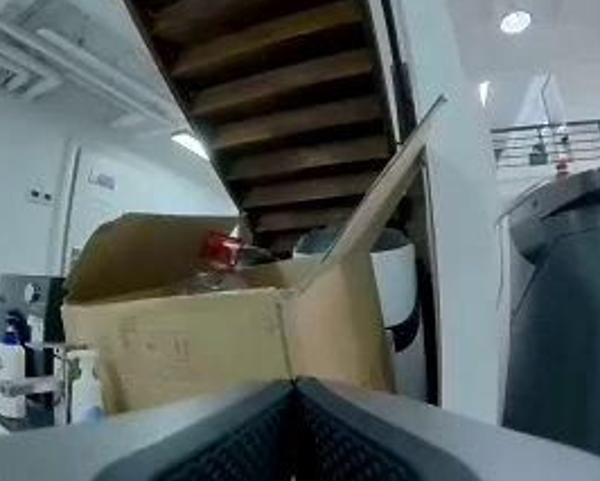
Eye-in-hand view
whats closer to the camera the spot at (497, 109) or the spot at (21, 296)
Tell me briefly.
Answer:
The spot at (21, 296), it seems.
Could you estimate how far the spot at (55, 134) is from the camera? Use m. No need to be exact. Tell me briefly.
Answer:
It's 2.3 metres away.
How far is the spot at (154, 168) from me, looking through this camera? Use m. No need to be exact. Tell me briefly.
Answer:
Depth: 3.4 metres.
